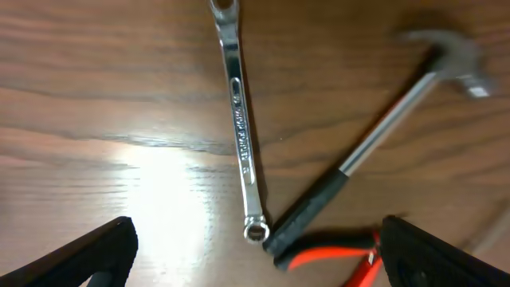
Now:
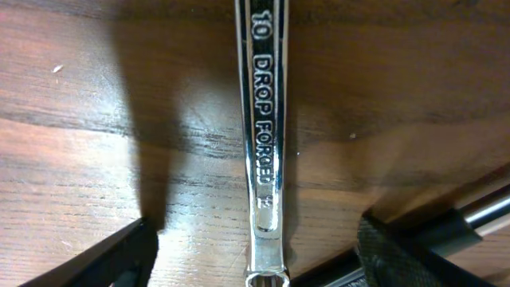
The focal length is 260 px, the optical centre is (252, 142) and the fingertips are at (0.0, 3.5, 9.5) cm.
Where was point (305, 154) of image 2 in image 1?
[263, 149]
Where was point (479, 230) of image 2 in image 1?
[346, 173]
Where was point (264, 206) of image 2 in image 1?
[245, 171]
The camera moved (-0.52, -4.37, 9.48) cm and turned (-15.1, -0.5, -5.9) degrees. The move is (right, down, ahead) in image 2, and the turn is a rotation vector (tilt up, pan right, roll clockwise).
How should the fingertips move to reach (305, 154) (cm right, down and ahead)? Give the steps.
Match in image 1: (263, 149)
Lens distortion: small
Corrected for the turn = (263, 149) rotated by (15.1, 0.5, 5.9) degrees = (268, 81)
Parallax in y = 81 - 154 = -73 px
Pixels from centre = 81 - 142 = -61 px
Depth = (focal length × move down - pixels from centre × move ahead) / parallax = (260 × (-4.37) - (-61) × 9.48) / (-73) = (-1136.2 - (-578.28)) / (-73) = -557.92 / (-73) = 7.6 cm
Right of the camera = (x - centre x) × depth / focal length = (305 - 252) × 7.6 / 260 = 1.5 cm
Down from the camera = (y - centre y) × depth / focal length = (154 - 142) × 7.6 / 260 = 0.4 cm
From the fingertips = (right, down, depth) - fingertips = (1.5, 0.4, 7.6) - (0.0, 3.5, 9.5) = (1.5, -3.1, -1.9) cm
Would the fingertips close on that exact spot? no
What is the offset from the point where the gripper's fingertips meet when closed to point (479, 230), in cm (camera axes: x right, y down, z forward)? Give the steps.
Match in image 1: (346, 173)
Lens distortion: small
Corrected for the turn = (346, 173) rotated by (15.1, 0.5, 5.9) degrees = (348, 114)
Parallax in x = 348 - 479 = -131 px
Pixels from centre = 348 - 252 = 96 px
Depth = (focal length × move right - pixels from centre × move ahead) / parallax = (260 × (-0.52) - 96 × 9.48) / (-131) = (-135.2 - 910.08) / (-131) = -1045.28 / (-131) = 8.0 cm
Right of the camera = (x - centre x) × depth / focal length = (479 - 252) × 8.0 / 260 = 7.0 cm
Down from the camera = (y - centre y) × depth / focal length = (230 - 142) × 8.0 / 260 = 2.7 cm
From the fingertips = (right, down, depth) - fingertips = (7.0, 2.7, 8.0) - (0.0, 3.5, 9.5) = (7.0, -0.8, -1.5) cm
Would the fingertips close on that exact spot? no
